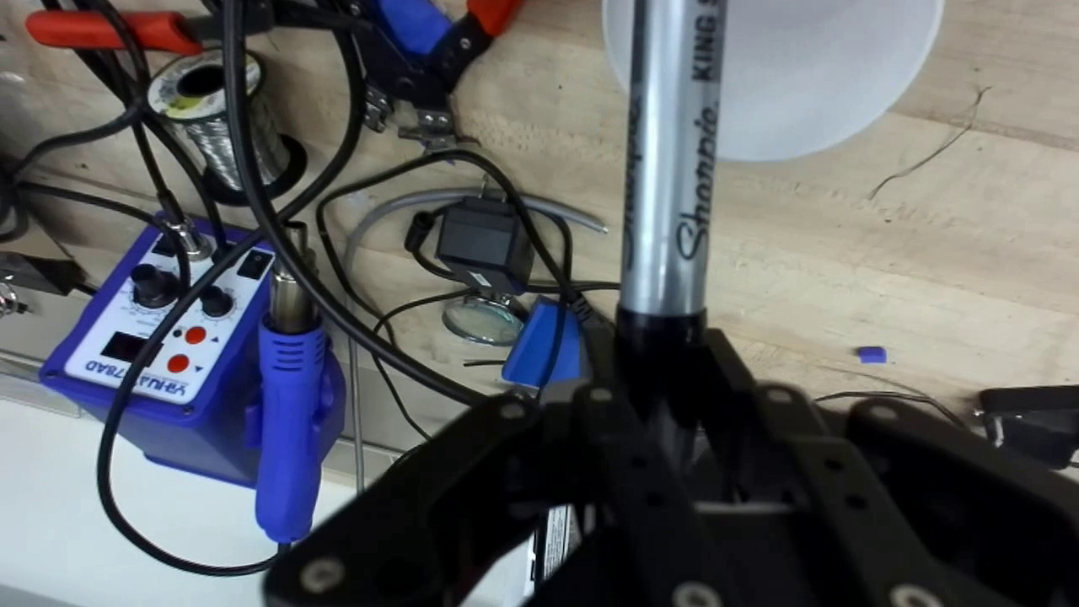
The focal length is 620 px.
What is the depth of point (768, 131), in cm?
16.8
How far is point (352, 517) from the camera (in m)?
0.09
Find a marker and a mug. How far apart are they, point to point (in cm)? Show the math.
Marker: at (670, 193), depth ≈ 13.7 cm
Mug: at (818, 94), depth ≈ 15.6 cm
Gap in the image plane ≈ 5.0 cm
Depth gap = 15.6 - 13.7 = 1.9 cm
Distance = √(gap in the image plane² + depth gap²) = √(5.0² + 1.9²) = 5.3 cm
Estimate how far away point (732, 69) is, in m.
0.16
